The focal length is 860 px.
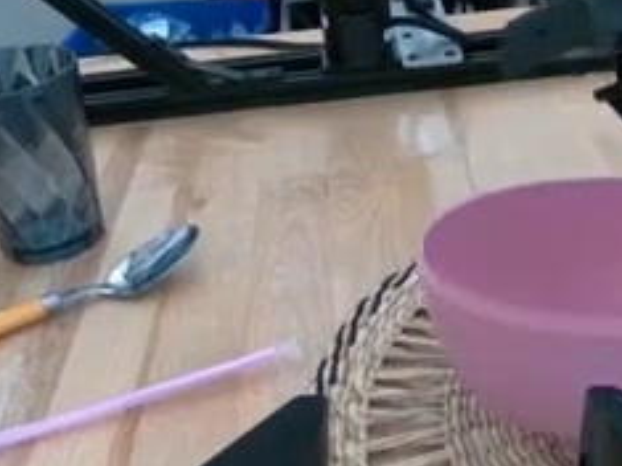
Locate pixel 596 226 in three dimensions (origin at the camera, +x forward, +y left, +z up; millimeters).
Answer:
(381, -130, 3)

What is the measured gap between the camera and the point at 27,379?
0.443 m

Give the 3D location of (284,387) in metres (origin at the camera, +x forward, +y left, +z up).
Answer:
(0.413, 0.012, -0.075)

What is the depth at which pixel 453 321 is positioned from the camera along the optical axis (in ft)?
0.996

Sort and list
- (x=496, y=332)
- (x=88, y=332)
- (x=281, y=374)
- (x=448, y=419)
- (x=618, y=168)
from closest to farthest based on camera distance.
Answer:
(x=496, y=332), (x=448, y=419), (x=281, y=374), (x=88, y=332), (x=618, y=168)

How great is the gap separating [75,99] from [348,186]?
7.10 inches

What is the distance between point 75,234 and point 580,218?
1.034ft

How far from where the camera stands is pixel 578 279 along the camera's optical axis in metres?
0.382

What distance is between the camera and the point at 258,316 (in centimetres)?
46.5

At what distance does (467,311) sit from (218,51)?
0.559 metres

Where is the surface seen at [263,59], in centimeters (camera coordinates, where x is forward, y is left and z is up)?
(75.2, 4.0, 14.8)

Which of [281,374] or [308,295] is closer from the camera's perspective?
[281,374]

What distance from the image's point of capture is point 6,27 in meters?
3.402

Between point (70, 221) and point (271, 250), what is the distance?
0.127 meters

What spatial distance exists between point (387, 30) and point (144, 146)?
0.217 metres

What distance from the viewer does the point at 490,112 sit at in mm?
657

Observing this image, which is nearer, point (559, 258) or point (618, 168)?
point (559, 258)

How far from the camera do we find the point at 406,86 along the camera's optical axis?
70.8cm

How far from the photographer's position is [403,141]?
24.79 inches

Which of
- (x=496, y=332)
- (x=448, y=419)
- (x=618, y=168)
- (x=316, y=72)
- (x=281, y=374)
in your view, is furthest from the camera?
(x=316, y=72)

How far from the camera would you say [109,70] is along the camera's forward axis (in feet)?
2.501

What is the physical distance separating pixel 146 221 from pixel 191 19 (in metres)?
1.858

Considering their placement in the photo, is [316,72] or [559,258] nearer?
[559,258]
